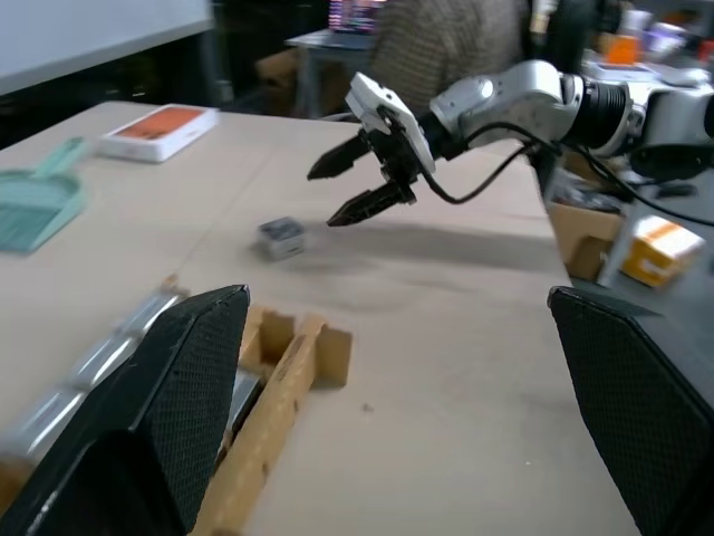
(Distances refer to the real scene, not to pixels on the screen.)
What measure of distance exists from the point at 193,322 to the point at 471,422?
0.874 ft

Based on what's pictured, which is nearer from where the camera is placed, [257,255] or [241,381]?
[241,381]

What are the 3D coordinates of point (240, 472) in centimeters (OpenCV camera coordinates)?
(-6.0, 10.3, 22.1)

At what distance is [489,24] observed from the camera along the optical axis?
92.5 cm

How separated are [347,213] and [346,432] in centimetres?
21.0

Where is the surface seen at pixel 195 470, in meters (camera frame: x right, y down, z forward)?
(-0.027, 0.033, 0.072)

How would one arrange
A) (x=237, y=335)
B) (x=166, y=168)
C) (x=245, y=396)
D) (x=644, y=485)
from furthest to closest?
(x=166, y=168) → (x=245, y=396) → (x=237, y=335) → (x=644, y=485)

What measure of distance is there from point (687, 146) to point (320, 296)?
338mm

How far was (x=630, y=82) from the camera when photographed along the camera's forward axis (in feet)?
1.246

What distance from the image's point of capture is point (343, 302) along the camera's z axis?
394mm

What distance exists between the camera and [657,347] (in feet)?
0.220

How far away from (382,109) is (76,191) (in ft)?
1.283

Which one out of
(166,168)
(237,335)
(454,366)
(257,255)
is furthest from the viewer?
(166,168)

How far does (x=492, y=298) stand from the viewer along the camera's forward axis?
0.405m

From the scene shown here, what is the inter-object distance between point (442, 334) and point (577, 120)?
0.744 feet

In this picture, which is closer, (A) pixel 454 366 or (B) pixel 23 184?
(A) pixel 454 366

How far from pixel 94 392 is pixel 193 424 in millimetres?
16

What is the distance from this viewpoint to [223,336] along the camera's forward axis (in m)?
0.086

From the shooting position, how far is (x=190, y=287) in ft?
1.330

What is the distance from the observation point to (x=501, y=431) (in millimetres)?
295

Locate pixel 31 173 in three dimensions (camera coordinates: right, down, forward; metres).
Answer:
(-0.406, -0.119, 0.536)

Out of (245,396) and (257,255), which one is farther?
(257,255)

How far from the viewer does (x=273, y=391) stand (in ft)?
0.865
